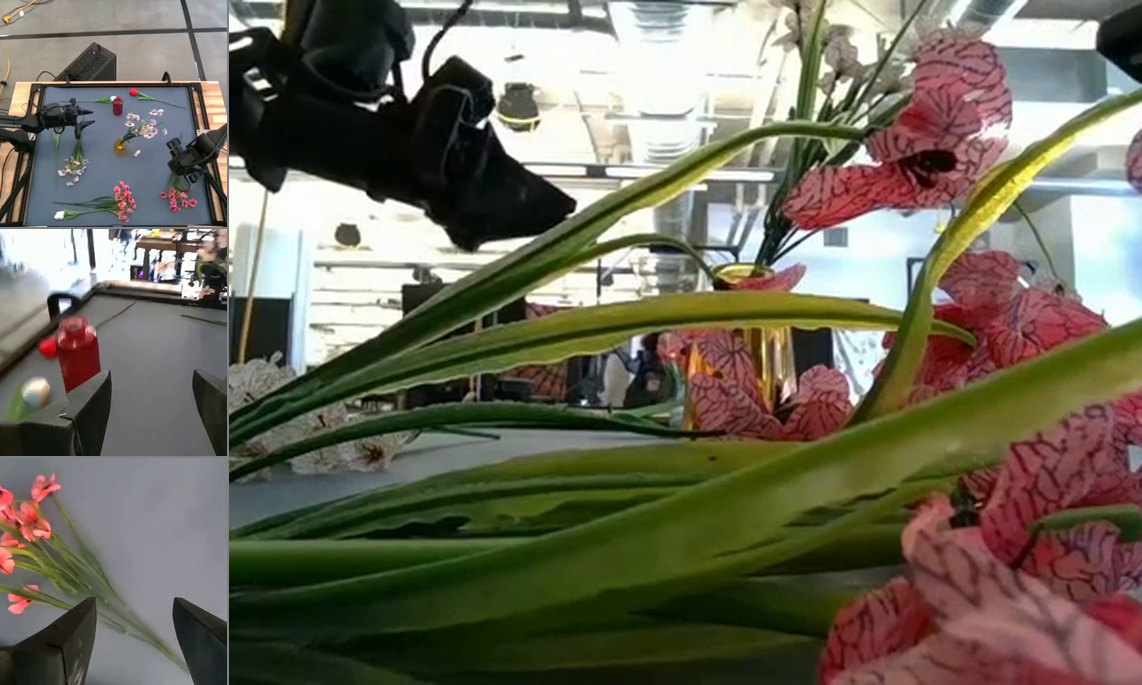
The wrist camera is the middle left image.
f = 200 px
The left/right gap between the gripper fingers and the red vase at (78, 352) measures 7.4 cm left.
The forward offset of the red vase at (78, 352) from the gripper's fingertips along the tool axis is 12.7 cm.
